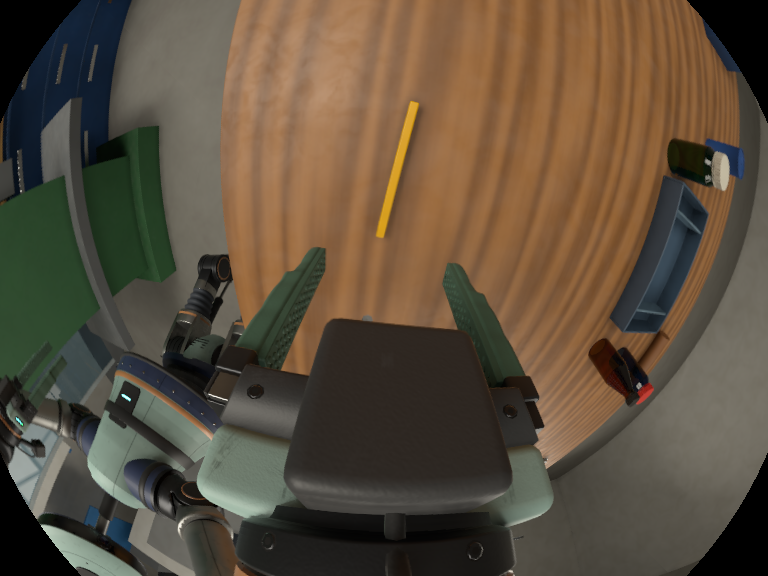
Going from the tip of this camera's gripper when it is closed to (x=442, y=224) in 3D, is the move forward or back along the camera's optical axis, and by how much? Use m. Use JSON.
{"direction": "forward", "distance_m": 0.119}

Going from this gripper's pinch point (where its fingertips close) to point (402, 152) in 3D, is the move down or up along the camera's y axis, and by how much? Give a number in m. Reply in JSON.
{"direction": "up", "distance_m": 0.127}

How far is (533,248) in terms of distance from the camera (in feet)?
0.97

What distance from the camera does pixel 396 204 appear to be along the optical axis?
0.908 ft

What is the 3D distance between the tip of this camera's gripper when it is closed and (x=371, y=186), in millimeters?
140

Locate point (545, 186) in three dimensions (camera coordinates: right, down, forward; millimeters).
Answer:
(203, -127, 253)

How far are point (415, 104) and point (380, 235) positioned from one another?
153 millimetres

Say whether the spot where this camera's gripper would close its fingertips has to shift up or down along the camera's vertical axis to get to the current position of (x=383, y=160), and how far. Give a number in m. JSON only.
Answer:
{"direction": "up", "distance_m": 0.124}

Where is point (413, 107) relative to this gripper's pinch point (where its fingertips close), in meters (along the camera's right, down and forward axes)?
(0.029, -0.170, 0.043)

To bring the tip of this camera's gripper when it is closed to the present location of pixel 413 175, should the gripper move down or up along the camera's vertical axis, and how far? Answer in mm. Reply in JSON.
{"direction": "up", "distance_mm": 110}

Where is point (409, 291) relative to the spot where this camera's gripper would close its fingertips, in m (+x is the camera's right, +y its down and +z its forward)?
(0.033, 0.020, 0.168)

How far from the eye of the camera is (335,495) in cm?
2.2

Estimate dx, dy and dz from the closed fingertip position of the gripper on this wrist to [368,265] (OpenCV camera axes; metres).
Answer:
(-0.021, -0.014, 0.150)

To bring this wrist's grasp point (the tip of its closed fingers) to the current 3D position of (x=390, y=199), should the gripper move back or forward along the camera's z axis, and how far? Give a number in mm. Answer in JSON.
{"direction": "forward", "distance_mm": 96}

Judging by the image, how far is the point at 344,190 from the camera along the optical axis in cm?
26.9

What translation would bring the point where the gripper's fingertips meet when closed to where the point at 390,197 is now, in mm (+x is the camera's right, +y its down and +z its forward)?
(6, -84, 95)

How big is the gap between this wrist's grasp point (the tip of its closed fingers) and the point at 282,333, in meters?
0.09

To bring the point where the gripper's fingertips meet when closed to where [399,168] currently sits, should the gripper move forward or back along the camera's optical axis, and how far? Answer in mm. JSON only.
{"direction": "forward", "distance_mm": 78}
